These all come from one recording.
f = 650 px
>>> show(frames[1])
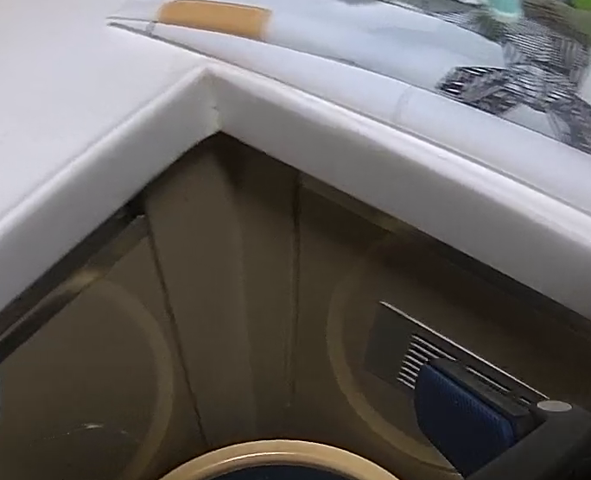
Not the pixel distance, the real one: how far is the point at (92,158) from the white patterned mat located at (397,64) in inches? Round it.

approx. 5 inches

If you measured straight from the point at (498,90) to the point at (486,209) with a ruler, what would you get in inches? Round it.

approx. 2 inches

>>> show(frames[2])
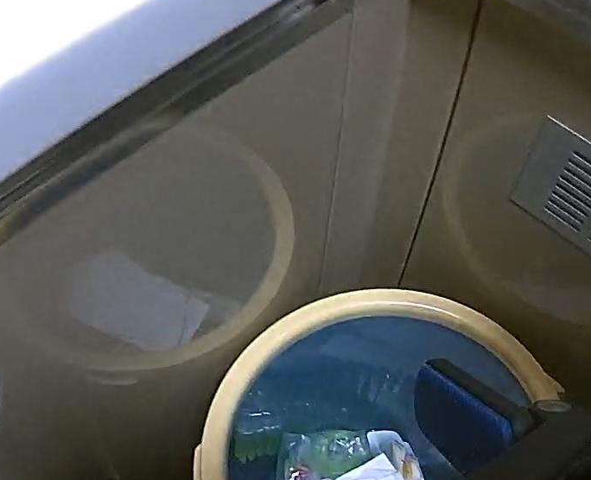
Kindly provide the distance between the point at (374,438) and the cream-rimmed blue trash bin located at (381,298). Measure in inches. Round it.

approx. 8 inches

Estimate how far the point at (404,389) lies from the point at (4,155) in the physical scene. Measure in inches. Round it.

approx. 20 inches

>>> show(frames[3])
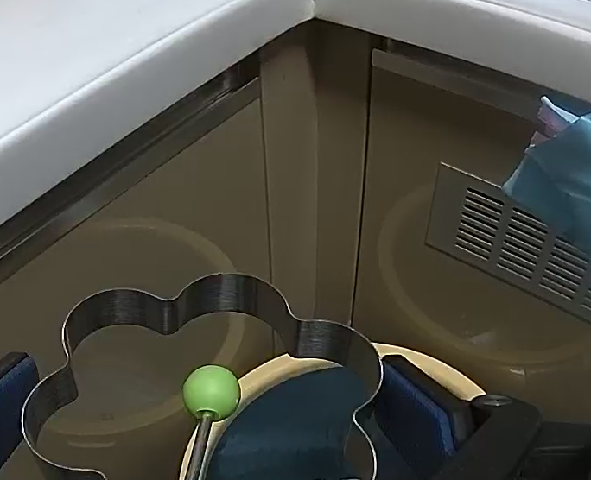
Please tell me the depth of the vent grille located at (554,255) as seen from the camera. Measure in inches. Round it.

approx. 18 inches

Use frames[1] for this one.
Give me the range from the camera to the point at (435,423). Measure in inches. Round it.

approx. 5 inches

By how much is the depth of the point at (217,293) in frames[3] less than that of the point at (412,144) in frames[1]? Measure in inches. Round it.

4 inches

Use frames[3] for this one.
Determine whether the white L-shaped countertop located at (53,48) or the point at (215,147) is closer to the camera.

the white L-shaped countertop located at (53,48)

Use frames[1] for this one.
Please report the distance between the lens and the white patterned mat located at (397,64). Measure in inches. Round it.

approx. 11 inches

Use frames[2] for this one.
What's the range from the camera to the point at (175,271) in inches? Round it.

approx. 14 inches

